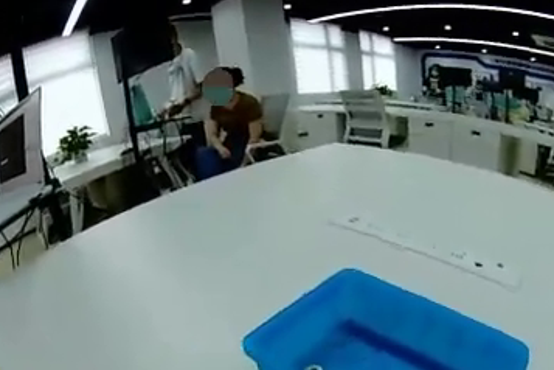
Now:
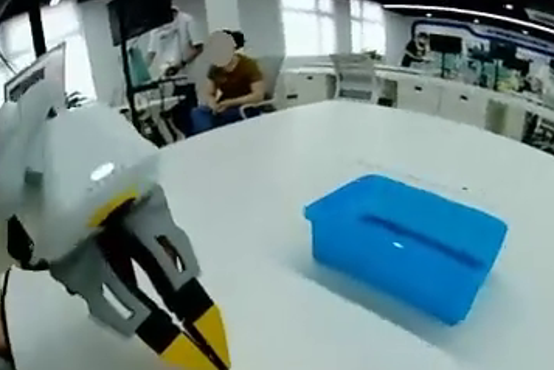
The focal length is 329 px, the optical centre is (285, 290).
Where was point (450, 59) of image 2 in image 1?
[461, 92]
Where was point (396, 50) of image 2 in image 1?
[407, 84]
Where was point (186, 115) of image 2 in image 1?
[192, 156]
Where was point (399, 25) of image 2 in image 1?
[409, 59]
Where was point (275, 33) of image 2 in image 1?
[286, 69]
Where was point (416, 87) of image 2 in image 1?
[427, 124]
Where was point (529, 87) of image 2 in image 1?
[540, 117]
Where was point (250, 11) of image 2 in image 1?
[260, 47]
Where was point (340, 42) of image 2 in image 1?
[352, 78]
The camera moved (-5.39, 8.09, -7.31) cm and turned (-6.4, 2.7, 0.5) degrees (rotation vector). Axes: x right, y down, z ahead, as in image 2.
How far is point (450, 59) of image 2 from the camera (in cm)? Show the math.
In image 1: (461, 92)
Lens distortion: too large to triangulate
Estimated depth ≈ 293.7 cm
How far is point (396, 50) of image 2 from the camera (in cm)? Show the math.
In image 1: (407, 84)
Lens distortion: too large to triangulate
Estimated depth ≈ 422.1 cm
